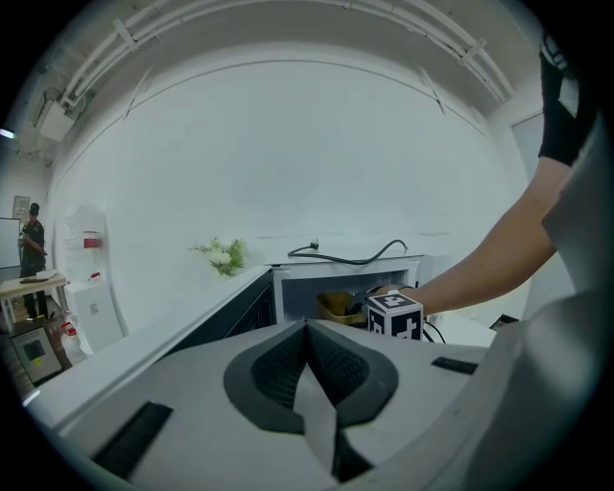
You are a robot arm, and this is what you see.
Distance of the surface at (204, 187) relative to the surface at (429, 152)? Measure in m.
approximately 1.225 m
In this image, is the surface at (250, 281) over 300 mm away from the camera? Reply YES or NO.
NO
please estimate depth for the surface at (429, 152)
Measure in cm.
approximately 63.0 cm
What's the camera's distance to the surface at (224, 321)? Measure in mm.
approximately 91 mm
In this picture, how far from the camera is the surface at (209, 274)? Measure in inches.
approximately 21.5 in
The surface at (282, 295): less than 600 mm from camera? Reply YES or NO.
YES
